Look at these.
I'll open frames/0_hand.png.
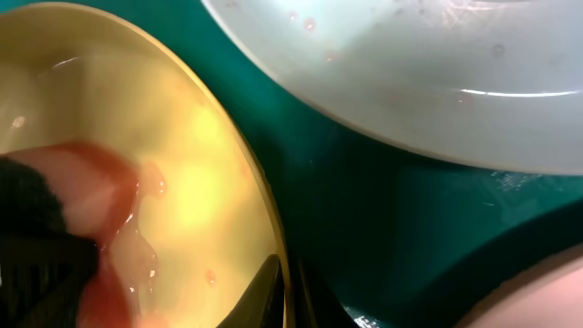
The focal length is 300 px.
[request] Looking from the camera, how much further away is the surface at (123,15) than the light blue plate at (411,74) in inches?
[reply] Approx. 1.3 inches.
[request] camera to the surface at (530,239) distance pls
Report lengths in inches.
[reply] Approx. 3.0 inches.
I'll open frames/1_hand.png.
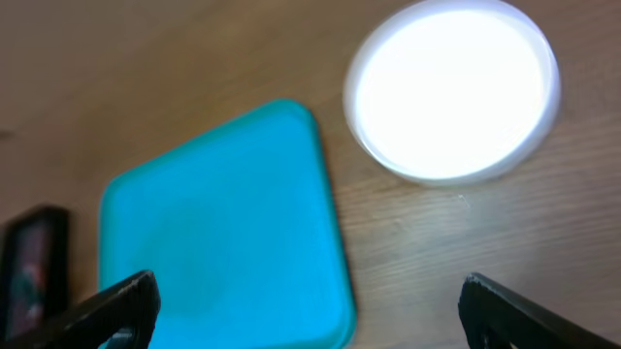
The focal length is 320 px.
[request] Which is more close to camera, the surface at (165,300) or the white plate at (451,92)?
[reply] The white plate at (451,92).
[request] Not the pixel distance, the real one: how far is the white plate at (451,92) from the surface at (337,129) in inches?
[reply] Approx. 5.1 inches.
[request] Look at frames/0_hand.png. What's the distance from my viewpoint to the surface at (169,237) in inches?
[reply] Approx. 4.5 inches.
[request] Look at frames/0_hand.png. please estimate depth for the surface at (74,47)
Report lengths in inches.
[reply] Approx. 4.7 inches.
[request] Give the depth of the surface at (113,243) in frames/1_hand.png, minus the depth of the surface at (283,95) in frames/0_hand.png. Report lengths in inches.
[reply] 16.9 inches.
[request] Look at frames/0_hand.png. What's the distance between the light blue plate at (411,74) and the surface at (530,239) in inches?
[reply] Approx. 2.1 inches.
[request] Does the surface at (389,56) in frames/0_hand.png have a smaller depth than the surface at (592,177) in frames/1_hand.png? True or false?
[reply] True.
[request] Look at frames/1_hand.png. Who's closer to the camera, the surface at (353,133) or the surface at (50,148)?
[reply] The surface at (353,133).
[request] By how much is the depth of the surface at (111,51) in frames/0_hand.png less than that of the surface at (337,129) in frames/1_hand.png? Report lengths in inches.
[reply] 10.4 inches.
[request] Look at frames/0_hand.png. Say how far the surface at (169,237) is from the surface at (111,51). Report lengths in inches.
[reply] Approx. 3.0 inches.
